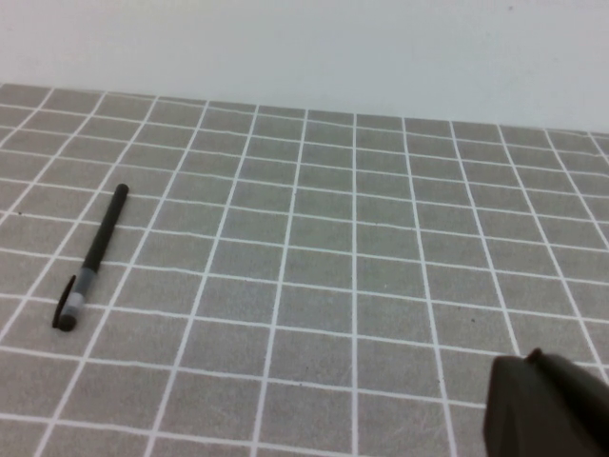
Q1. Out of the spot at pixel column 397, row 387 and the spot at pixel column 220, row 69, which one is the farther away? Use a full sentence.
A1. Given the spot at pixel column 397, row 387 and the spot at pixel column 220, row 69, the farther one from the lens is the spot at pixel column 220, row 69.

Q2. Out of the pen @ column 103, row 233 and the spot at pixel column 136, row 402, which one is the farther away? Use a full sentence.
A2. Given the pen @ column 103, row 233 and the spot at pixel column 136, row 402, the farther one from the lens is the pen @ column 103, row 233.

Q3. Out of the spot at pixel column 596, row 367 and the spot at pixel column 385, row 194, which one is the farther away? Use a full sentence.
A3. Given the spot at pixel column 596, row 367 and the spot at pixel column 385, row 194, the farther one from the lens is the spot at pixel column 385, row 194.

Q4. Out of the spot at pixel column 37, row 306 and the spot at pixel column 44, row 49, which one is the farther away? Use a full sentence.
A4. Given the spot at pixel column 37, row 306 and the spot at pixel column 44, row 49, the farther one from the lens is the spot at pixel column 44, row 49.

